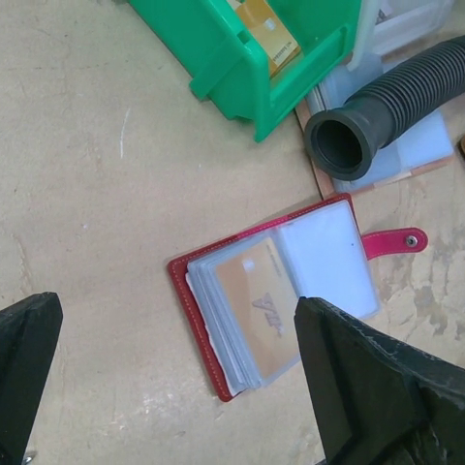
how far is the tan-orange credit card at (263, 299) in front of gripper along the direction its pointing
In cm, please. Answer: About 8.1 centimetres along the axis.
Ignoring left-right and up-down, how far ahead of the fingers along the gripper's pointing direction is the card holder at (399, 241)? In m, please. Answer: Around 0.141 metres forward.
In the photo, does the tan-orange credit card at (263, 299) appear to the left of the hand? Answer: No
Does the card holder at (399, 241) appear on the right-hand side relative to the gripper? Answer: Yes
